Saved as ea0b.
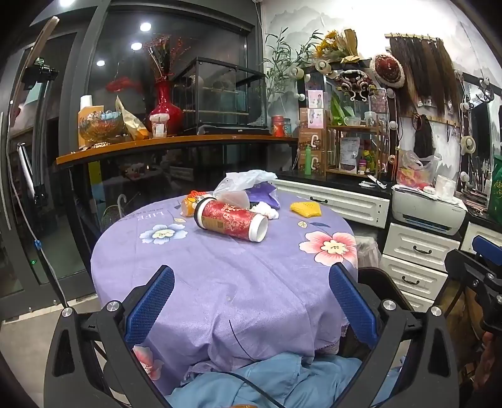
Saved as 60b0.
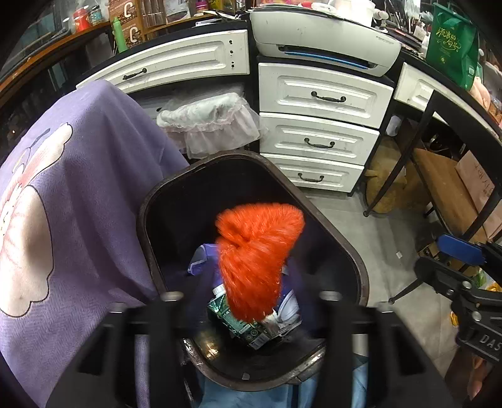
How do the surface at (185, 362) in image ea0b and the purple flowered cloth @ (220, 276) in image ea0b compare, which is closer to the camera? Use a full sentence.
Of the surface at (185, 362) in image ea0b and the purple flowered cloth @ (220, 276) in image ea0b, the lower depth value goes to the surface at (185, 362) in image ea0b.

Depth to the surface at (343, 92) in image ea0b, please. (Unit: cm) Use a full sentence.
The surface at (343, 92) in image ea0b sits 101.2 centimetres from the camera.

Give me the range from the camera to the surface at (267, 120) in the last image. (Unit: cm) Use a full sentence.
The camera depth at the surface at (267, 120) in the last image is 58.9 centimetres.

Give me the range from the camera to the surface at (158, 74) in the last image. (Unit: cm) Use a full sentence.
The depth of the surface at (158, 74) in the last image is 45.9 centimetres.

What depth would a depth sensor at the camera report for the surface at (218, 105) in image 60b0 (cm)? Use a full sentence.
The camera is separated from the surface at (218, 105) in image 60b0 by 53.4 centimetres.

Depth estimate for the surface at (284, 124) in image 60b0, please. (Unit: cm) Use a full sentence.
The estimated depth of the surface at (284, 124) in image 60b0 from the camera is 59.3 centimetres.

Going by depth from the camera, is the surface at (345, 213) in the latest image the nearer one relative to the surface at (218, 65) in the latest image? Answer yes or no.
No

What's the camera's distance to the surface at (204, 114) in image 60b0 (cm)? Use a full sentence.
Judging by eye, the surface at (204, 114) in image 60b0 is 55.7 centimetres from the camera.

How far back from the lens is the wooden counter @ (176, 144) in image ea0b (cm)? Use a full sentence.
The range from the camera to the wooden counter @ (176, 144) in image ea0b is 81.9 centimetres.

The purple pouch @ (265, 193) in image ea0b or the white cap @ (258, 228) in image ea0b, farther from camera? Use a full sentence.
Looking at the purple pouch @ (265, 193) in image ea0b and the white cap @ (258, 228) in image ea0b, the one further back is the purple pouch.

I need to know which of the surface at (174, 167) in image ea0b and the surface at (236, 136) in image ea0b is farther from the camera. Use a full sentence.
Of the surface at (174, 167) in image ea0b and the surface at (236, 136) in image ea0b, the more remote from the camera is the surface at (174, 167) in image ea0b.

